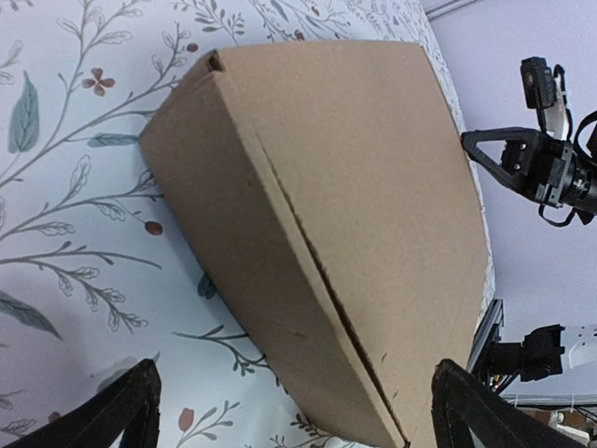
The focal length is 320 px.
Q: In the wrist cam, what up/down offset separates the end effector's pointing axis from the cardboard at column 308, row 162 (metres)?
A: You need 0.061 m up.
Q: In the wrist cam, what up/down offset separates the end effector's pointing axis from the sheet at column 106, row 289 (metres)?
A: You need 0.019 m up.
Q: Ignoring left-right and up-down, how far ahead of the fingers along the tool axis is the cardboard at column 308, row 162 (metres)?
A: It's 0.035 m.
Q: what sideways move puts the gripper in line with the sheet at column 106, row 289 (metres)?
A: Best guess: 0.072 m to the left.
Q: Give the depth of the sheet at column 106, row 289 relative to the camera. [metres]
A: It's roughly 0.104 m from the lens.
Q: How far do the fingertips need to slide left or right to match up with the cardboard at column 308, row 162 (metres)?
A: Just about 0.004 m to the right.
